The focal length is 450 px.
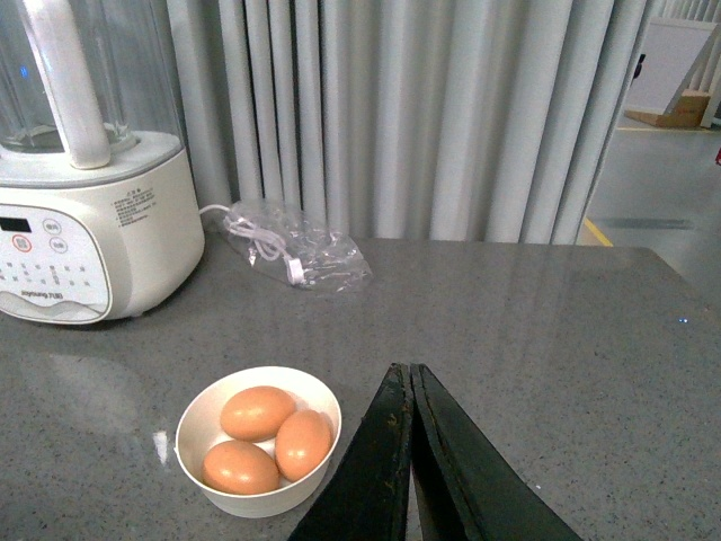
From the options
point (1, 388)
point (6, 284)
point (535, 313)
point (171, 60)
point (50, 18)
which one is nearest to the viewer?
point (50, 18)

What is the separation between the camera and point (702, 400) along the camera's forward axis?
42.0 centimetres

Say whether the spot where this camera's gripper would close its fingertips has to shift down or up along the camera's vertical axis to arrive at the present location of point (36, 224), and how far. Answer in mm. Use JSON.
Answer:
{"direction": "up", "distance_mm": 70}

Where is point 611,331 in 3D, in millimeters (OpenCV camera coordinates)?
(288, 64, 513)

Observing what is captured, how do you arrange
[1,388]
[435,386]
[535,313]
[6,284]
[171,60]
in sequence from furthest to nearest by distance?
[171,60], [535,313], [6,284], [1,388], [435,386]

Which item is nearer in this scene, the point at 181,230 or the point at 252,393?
the point at 252,393

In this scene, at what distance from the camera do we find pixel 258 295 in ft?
1.859

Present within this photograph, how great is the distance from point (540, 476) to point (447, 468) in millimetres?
328

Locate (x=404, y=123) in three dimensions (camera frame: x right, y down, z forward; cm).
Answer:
(6.2, -21.7, 63.6)

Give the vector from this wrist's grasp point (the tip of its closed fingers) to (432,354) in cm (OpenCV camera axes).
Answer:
(6.7, 6.0, 37.2)

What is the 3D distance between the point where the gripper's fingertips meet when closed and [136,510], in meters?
0.310

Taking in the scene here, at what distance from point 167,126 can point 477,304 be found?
1.482 ft

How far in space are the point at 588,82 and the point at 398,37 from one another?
25.5cm

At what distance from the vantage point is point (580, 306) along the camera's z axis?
0.560 m

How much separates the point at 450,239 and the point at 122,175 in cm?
48.4

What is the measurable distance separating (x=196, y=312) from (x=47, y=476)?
0.226 metres

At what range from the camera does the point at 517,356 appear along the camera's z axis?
0.472 metres

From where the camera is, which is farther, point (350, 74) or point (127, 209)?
point (350, 74)

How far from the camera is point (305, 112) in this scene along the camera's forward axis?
24.42 inches

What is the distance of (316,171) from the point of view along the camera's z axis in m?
0.674

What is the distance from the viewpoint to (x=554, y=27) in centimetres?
55.0

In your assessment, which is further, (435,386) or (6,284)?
(6,284)

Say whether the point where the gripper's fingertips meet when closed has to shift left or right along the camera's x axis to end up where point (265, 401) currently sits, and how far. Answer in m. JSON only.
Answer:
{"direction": "left", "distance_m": 0.084}

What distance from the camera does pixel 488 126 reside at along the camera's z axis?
0.659m

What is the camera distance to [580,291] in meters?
0.592

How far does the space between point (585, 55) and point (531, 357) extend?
390mm

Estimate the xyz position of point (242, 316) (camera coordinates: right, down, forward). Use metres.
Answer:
(-0.140, 0.047, 0.529)
